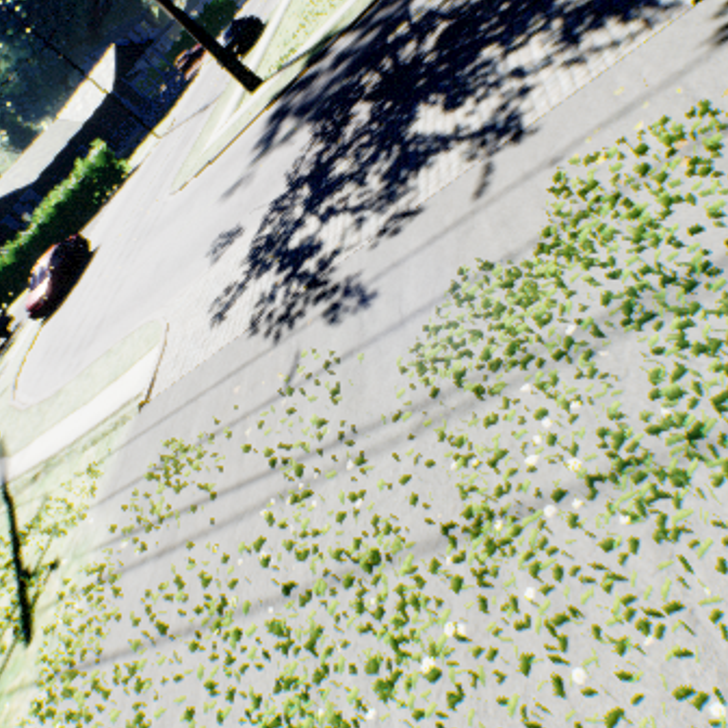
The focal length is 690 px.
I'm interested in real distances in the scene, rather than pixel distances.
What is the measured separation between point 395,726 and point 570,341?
2.90m

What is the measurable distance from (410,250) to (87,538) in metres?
6.48

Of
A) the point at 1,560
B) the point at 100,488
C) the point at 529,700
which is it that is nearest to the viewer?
the point at 529,700

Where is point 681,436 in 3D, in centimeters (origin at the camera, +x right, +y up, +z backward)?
(183, -38, -443)

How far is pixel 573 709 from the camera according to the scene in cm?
403

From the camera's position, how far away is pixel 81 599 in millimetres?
9315

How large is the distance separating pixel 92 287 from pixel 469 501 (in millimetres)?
22998

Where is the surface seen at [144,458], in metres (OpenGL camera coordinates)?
(-3.43, -1.40, -10.67)

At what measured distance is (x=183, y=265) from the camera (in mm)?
16359

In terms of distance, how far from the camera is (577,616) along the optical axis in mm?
4319

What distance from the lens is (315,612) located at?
589cm

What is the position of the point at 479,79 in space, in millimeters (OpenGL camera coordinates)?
(1626, 4088, -9631)

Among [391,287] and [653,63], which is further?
[391,287]

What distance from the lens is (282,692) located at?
18.6 ft

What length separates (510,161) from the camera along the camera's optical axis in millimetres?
7815

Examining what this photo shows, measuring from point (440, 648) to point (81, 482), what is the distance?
922 cm

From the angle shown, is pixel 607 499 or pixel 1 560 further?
pixel 1 560

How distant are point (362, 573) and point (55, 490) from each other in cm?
938

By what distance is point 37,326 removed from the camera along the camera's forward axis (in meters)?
29.4

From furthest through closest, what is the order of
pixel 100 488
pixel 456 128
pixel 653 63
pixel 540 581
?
pixel 100 488 > pixel 456 128 > pixel 653 63 > pixel 540 581

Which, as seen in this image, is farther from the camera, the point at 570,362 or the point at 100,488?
the point at 100,488

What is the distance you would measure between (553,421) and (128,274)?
18.4m

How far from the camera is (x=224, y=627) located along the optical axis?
6.68 metres
